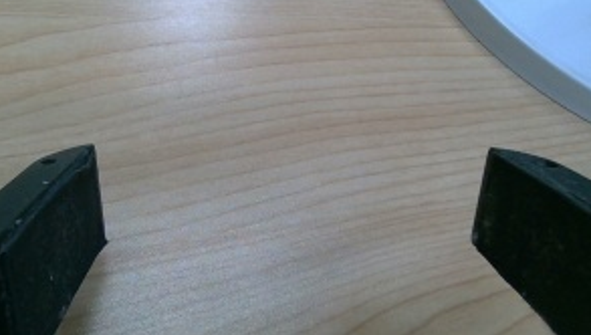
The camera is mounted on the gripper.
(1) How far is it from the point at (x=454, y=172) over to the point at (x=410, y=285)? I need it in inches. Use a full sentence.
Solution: The 3D distance between the point at (x=454, y=172) and the point at (x=410, y=285) comes to 1.9 in.
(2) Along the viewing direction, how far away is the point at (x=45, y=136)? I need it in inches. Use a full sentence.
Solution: The distance from the camera to the point at (x=45, y=136) is 4.5 in.
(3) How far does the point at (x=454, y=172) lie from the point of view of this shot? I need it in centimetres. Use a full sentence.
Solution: The camera sees the point at (x=454, y=172) at a depth of 15.5 cm.
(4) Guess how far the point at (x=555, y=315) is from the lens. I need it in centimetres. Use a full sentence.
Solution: The distance between the lens and the point at (x=555, y=315) is 8.0 cm.
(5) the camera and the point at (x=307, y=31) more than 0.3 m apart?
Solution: Nope
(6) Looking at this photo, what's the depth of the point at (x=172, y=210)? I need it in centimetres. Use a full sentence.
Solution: Looking through the camera, the point at (x=172, y=210) is about 11.4 cm away.
